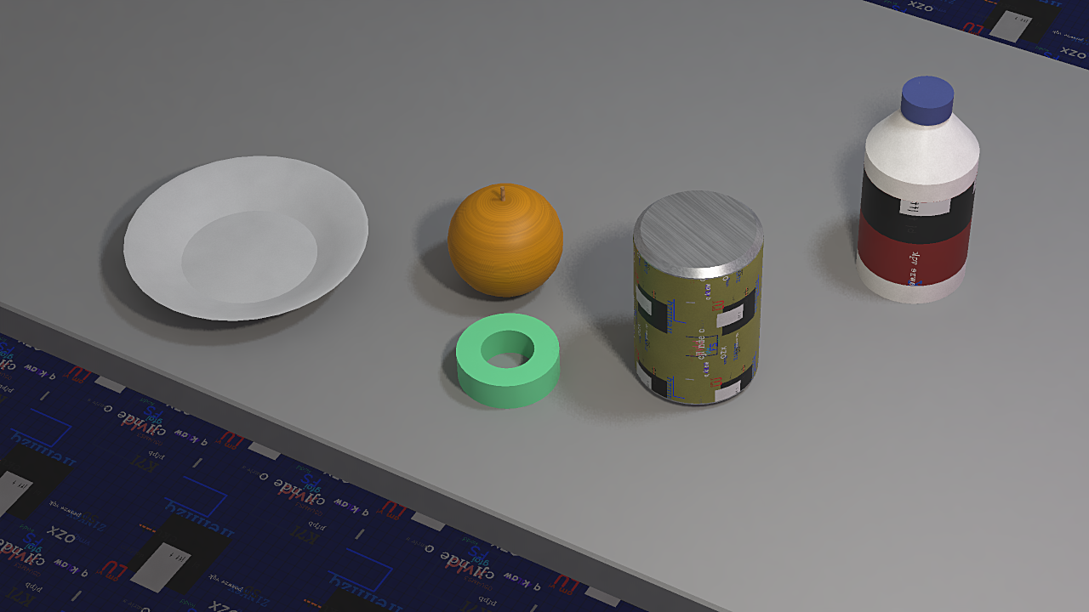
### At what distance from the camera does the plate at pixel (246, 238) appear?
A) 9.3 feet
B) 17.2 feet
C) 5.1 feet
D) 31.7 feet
C

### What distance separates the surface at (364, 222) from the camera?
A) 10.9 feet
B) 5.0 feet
B

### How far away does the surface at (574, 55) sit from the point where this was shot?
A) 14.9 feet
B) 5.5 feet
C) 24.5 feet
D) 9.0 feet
B

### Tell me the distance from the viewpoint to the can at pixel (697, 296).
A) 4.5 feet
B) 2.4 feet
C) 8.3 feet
A

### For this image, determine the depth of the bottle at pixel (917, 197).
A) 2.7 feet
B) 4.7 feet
B

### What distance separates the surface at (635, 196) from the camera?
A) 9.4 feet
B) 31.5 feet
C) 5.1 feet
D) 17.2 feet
C

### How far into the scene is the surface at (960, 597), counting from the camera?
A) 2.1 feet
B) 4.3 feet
B

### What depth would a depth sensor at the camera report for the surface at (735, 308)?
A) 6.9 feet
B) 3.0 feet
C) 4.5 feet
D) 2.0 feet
C

